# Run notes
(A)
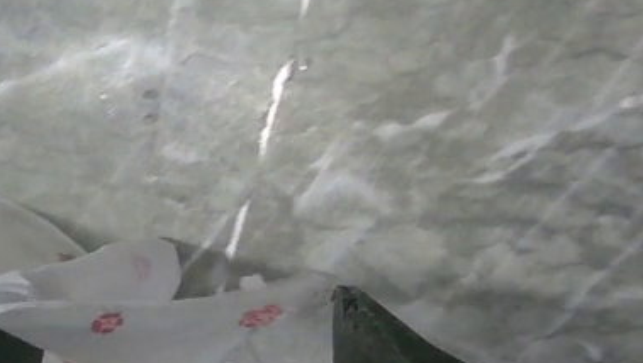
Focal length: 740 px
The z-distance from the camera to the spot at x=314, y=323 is 0.205 m.
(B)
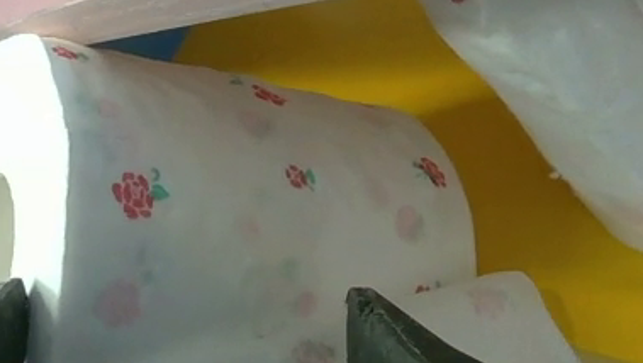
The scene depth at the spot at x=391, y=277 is 0.178 m.
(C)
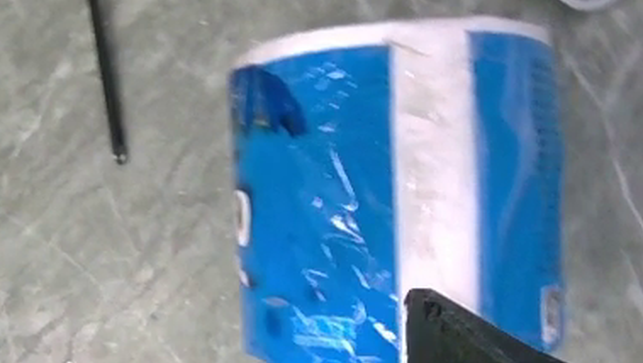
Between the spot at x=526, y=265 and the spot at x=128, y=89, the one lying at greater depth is the spot at x=128, y=89.
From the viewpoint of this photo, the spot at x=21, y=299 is 0.331 m away.
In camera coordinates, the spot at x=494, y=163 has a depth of 0.214 m.
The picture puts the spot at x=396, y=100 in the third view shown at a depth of 0.210 m.
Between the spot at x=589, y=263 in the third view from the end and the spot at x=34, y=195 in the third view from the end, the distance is 0.157 m.
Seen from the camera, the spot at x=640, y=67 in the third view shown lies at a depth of 0.314 m.
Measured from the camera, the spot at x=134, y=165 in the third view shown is 0.328 m away.
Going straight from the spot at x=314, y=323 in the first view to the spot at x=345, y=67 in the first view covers 0.070 m.
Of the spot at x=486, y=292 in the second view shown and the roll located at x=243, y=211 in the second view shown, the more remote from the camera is the spot at x=486, y=292 in the second view shown.
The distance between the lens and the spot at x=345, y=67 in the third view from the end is 0.201 m.
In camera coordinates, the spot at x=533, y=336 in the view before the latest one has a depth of 0.183 m.
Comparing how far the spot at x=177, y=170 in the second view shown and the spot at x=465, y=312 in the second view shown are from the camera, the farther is the spot at x=465, y=312 in the second view shown.
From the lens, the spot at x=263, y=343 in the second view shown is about 0.156 m away.
